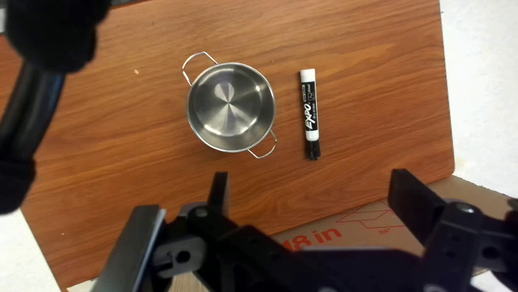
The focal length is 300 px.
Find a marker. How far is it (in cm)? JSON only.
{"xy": [310, 109], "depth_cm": 39.4}
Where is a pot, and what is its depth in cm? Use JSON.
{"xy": [231, 107], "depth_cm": 38.8}
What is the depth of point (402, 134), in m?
0.438
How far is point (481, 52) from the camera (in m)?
0.431
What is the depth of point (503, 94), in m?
0.453
